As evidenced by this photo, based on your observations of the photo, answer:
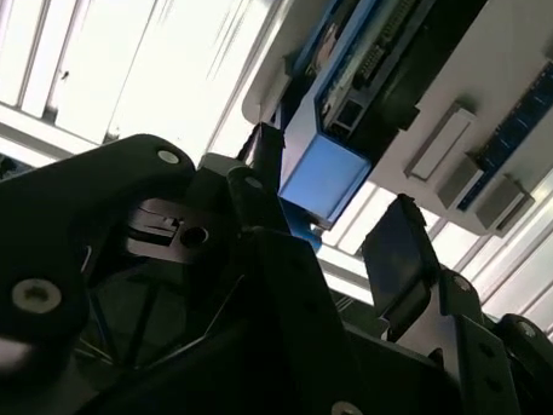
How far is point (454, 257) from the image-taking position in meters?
0.374

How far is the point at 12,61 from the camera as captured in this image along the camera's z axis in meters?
0.300

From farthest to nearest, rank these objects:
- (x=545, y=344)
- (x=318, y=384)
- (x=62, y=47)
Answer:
1. (x=62, y=47)
2. (x=545, y=344)
3. (x=318, y=384)

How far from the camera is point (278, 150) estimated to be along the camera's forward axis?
142 mm

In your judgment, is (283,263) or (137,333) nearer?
(283,263)

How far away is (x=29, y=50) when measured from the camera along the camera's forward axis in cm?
29.6

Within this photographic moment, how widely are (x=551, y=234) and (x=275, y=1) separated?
270 mm

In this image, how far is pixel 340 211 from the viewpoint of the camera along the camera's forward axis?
16.5cm

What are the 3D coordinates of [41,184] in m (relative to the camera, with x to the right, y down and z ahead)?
(-0.041, -0.004, 0.085)

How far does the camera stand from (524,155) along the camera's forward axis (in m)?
0.322

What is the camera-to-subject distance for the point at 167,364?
0.072 m

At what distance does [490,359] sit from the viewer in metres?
0.091

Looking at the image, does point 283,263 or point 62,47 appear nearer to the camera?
point 283,263

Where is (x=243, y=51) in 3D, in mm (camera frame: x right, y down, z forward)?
(-20, -96, 296)

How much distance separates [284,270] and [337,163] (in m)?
0.077

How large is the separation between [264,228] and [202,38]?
0.223 metres

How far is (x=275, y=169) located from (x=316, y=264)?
4.5 cm

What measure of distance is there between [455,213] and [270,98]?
0.159 m

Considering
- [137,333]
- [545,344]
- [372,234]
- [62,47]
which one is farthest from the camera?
[137,333]

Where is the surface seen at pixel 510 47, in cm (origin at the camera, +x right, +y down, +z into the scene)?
(14.2, -9.7, 28.4)

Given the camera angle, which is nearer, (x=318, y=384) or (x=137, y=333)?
(x=318, y=384)

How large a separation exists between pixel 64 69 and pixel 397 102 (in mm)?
233

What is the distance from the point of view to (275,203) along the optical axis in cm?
11.3
